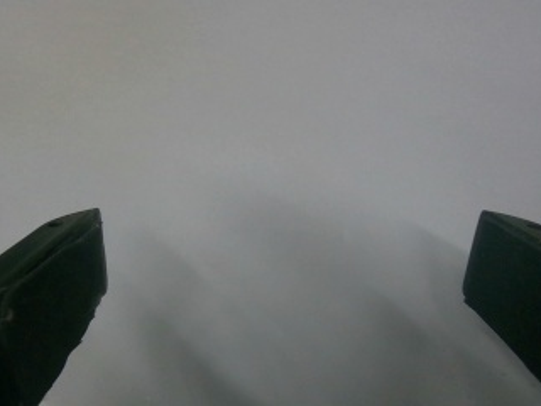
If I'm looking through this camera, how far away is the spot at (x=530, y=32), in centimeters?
Approximately 20.3 cm
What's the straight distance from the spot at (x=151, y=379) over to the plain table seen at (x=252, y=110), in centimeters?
Approximately 12.4 cm
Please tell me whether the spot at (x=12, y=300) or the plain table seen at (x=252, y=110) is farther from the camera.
The plain table seen at (x=252, y=110)
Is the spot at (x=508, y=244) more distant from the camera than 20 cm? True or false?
False
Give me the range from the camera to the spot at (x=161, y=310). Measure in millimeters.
Approximately 122 mm
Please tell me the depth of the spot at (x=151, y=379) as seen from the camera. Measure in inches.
Approximately 4.3 in
